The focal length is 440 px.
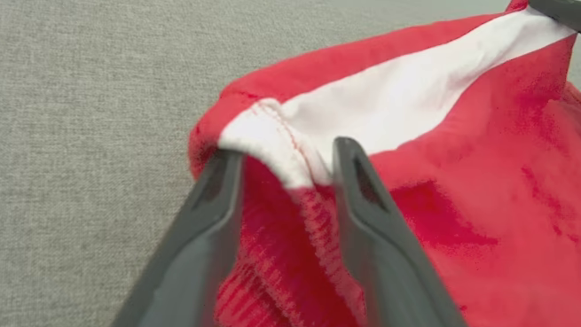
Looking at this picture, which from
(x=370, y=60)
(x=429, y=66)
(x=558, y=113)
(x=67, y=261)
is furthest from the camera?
(x=558, y=113)

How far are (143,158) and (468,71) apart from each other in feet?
0.560

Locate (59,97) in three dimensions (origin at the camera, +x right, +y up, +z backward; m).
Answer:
(-0.094, 0.027, -0.172)

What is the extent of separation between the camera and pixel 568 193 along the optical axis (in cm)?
21.7

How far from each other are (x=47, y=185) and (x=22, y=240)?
0.021 metres

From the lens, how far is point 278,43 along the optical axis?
252mm

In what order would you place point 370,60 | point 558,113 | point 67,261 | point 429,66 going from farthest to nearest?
1. point 558,113
2. point 429,66
3. point 370,60
4. point 67,261

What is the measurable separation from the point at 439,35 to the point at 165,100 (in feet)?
0.480

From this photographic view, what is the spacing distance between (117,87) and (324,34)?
0.471 ft

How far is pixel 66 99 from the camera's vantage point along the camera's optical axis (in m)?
0.172

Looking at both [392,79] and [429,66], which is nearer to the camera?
[392,79]

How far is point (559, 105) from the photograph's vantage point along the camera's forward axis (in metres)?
0.260

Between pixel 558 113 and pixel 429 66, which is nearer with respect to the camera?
pixel 429 66

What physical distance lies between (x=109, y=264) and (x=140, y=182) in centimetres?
3.3

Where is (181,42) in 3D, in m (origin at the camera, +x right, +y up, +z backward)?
(-0.057, 0.063, -0.220)

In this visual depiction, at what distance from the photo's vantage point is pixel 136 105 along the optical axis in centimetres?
18.2

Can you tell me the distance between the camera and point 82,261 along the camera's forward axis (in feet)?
0.449

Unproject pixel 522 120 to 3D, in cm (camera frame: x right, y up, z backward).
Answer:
(13.1, 2.5, -24.6)

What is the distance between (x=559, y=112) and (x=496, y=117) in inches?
1.99

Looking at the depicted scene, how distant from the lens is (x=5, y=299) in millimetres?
123

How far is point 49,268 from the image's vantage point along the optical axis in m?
0.132

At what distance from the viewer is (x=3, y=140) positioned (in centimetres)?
15.1
